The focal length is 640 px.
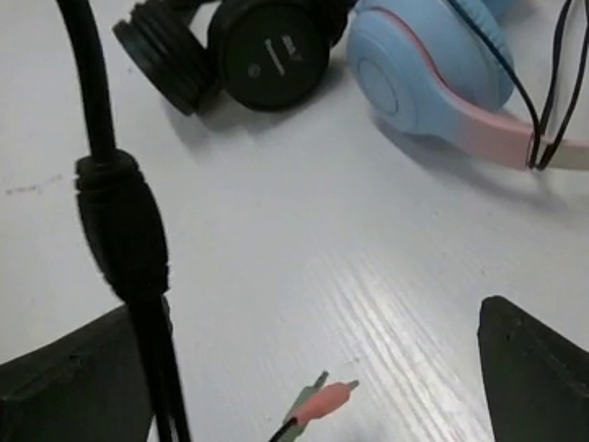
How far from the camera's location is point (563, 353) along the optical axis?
101mm

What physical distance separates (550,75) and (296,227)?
0.160 m

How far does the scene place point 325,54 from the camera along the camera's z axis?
1.204 ft

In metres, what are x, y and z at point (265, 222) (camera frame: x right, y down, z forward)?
(-0.015, 0.001, 0.349)

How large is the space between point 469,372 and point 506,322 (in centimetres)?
16.0

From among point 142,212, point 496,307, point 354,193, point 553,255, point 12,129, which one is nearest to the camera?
point 142,212

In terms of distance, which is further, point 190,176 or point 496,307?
point 190,176

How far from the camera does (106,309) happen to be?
0.353 m

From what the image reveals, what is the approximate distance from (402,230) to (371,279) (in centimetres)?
3.0

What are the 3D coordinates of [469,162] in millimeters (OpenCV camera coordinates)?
(91, -31, 328)

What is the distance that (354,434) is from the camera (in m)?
0.274

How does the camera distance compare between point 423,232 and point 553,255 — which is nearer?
point 553,255

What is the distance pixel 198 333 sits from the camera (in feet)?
1.068

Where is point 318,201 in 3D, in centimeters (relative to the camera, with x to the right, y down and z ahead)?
(1.4, -1.0, 34.5)

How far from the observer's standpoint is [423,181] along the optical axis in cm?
33.0

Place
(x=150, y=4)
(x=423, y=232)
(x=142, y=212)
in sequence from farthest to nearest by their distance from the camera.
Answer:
(x=150, y=4)
(x=423, y=232)
(x=142, y=212)

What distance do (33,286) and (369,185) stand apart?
201mm

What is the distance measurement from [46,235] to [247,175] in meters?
0.130

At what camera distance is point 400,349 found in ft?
0.941

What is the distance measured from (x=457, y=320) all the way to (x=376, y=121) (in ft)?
0.426

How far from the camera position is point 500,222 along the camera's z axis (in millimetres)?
304

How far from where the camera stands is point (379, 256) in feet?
1.035

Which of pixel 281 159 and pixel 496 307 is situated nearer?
pixel 496 307
